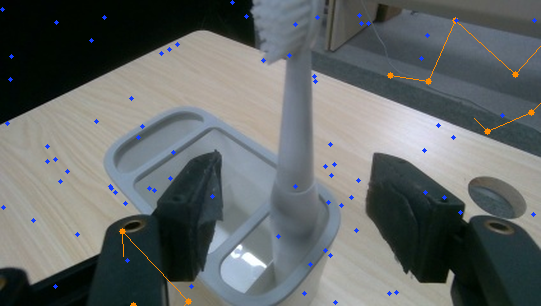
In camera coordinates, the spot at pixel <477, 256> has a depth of 6.0 centimetres.
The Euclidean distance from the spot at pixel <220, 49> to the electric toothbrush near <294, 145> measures 44.5 centimetres.
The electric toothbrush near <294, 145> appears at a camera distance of 10.4 centimetres.
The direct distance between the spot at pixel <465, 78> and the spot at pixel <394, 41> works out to 50.1 centimetres.
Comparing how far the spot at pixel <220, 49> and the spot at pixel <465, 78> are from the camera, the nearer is the spot at pixel <220, 49>.
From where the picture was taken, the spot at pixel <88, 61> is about 82.3 centimetres away.
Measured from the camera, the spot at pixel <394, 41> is 180.7 centimetres away.
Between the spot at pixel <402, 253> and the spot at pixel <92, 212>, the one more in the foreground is the spot at pixel <402, 253>.
